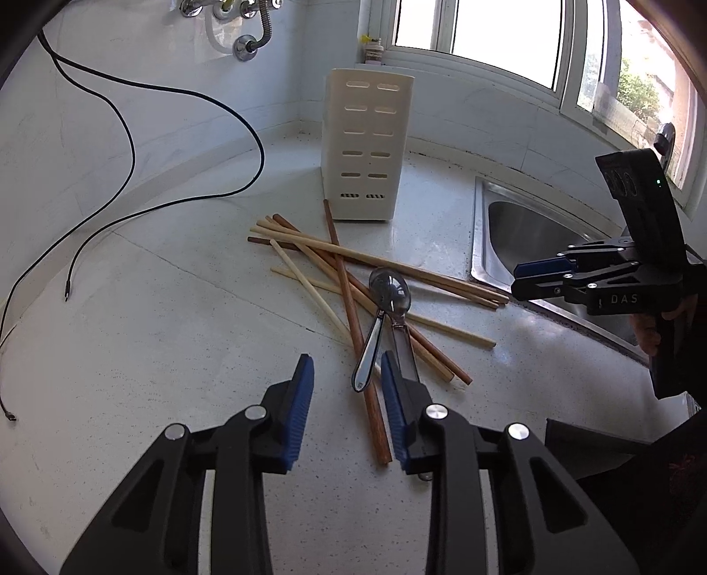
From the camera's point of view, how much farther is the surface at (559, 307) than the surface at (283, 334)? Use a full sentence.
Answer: The surface at (559, 307) sits deeper in the scene than the surface at (283, 334), by 3.9 cm.
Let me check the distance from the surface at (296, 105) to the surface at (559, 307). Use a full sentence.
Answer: As the crow flies, the surface at (296, 105) to the surface at (559, 307) is 73.7 cm.
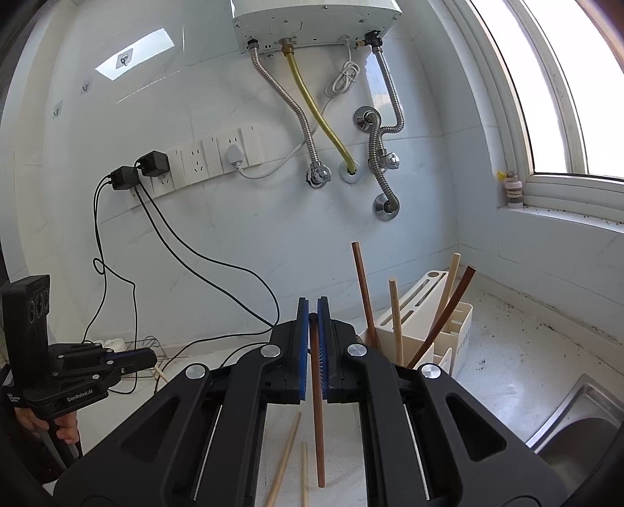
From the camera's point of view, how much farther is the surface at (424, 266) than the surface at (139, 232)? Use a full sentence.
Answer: The surface at (424, 266) sits deeper in the scene than the surface at (139, 232), by 12.1 cm.
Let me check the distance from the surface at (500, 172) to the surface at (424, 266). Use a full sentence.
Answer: As the crow flies, the surface at (500, 172) to the surface at (424, 266) is 31.2 cm.
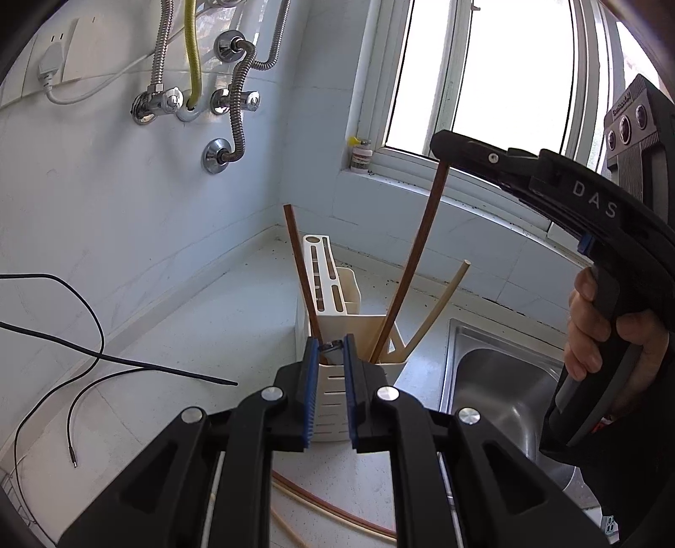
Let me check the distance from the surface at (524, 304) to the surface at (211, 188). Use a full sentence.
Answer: As the crow flies, the surface at (524, 304) to the surface at (211, 188) is 71.8 cm.
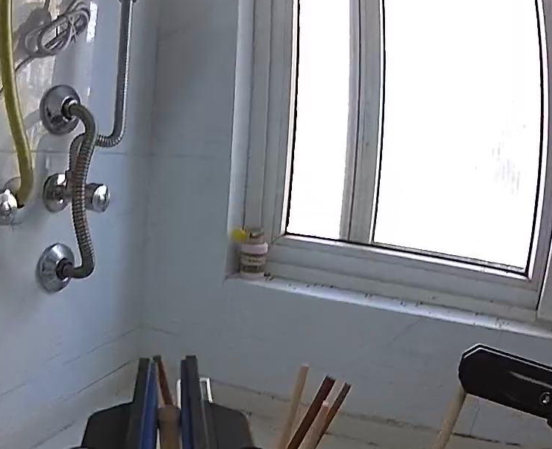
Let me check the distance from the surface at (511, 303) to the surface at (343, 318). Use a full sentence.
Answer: As the crow flies, the surface at (511, 303) to the surface at (343, 318) is 27.8 cm.
